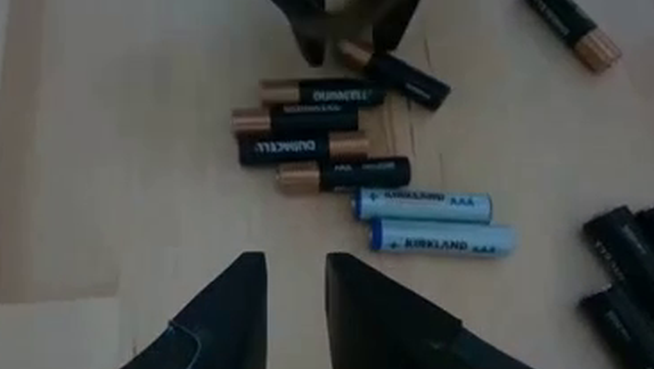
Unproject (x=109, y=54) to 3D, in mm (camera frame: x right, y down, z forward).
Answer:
(-81, -49, 207)

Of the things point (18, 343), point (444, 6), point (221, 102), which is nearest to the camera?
point (18, 343)

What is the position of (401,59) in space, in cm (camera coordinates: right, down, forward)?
(2.7, -4.6, 22.1)

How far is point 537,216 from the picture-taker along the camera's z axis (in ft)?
0.670

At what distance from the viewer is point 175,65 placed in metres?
0.208

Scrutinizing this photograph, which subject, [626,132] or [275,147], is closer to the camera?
[275,147]

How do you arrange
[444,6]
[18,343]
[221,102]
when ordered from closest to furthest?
[18,343] < [221,102] < [444,6]

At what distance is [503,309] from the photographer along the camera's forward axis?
0.191 m

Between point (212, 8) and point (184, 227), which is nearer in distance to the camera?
point (184, 227)

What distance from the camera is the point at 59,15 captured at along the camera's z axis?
210 millimetres

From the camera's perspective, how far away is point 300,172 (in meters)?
0.190

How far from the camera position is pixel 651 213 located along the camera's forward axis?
0.645 ft

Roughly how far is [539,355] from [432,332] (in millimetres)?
126

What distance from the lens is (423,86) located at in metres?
0.208

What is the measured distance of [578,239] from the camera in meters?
0.203

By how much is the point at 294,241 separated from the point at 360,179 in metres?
0.029

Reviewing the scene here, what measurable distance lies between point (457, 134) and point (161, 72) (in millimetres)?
108

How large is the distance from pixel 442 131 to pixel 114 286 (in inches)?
4.85

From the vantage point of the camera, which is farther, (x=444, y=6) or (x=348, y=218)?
(x=444, y=6)

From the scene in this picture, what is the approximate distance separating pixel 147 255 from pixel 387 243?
7.6 cm

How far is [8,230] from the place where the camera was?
0.177m

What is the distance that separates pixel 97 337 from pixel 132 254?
1.10 inches

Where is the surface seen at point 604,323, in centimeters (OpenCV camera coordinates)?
(8.0, 4.1, 18.5)
